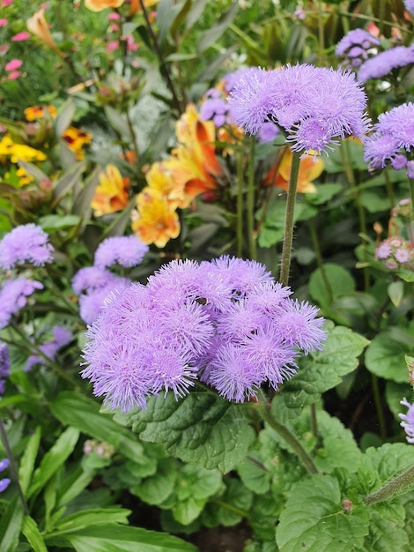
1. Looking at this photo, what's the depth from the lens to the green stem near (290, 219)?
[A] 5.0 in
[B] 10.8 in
[B] 10.8 in
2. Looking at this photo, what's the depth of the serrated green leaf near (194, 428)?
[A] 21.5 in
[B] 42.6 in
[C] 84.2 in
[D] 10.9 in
[D] 10.9 in
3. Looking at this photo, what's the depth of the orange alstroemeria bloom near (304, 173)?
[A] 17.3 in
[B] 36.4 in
[A] 17.3 in
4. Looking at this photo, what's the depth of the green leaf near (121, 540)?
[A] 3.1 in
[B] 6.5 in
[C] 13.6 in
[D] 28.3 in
[C] 13.6 in
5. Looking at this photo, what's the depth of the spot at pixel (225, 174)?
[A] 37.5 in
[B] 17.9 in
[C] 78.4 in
[B] 17.9 in
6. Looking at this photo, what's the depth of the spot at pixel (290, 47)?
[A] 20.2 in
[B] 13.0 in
[A] 20.2 in
